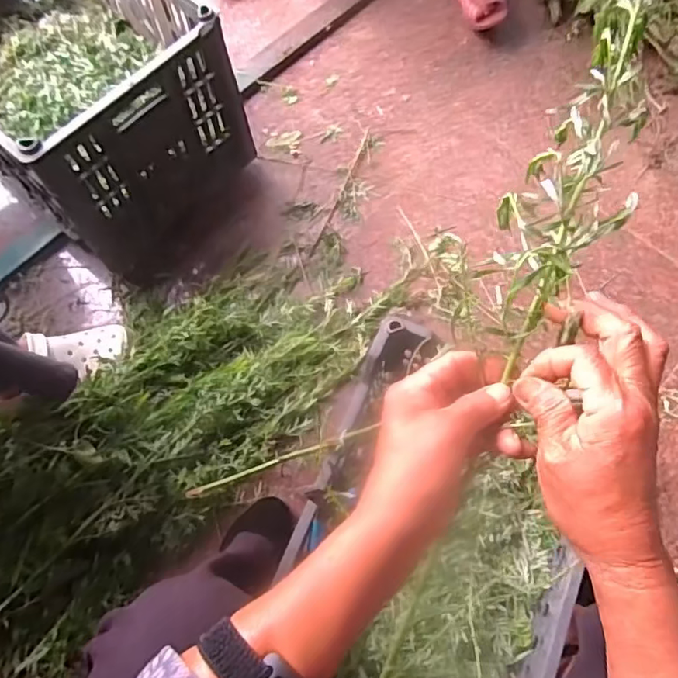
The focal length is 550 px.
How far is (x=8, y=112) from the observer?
2.917ft

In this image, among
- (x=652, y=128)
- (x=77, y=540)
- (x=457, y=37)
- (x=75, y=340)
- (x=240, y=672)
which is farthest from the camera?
(x=457, y=37)

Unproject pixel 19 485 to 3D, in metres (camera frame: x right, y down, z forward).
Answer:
(-0.412, 0.192, 0.721)

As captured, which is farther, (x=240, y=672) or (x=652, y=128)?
(x=652, y=128)

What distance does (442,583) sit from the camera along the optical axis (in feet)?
2.244

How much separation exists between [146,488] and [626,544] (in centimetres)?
64.7

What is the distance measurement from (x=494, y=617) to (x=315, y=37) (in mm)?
1082

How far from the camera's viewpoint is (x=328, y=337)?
882 millimetres

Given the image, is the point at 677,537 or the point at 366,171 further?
the point at 366,171

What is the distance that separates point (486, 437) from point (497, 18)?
107.6 cm

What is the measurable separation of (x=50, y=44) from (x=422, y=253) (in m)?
0.658

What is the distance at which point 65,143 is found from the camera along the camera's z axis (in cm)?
73.2

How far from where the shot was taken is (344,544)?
0.294 meters

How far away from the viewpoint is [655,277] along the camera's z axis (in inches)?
35.20

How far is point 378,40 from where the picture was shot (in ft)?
3.760

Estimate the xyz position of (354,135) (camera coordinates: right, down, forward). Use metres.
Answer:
(0.031, -0.374, 1.060)

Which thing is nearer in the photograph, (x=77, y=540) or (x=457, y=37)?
(x=77, y=540)

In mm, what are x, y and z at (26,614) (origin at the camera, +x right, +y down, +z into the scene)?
(-404, 359, 711)

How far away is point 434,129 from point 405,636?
85.7cm

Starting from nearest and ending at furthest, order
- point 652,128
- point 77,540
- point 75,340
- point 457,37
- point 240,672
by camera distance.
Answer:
point 240,672 < point 77,540 < point 75,340 < point 652,128 < point 457,37

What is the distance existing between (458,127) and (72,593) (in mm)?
1002

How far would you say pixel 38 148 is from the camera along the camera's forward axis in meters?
0.708

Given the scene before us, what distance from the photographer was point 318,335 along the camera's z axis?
88.2 centimetres
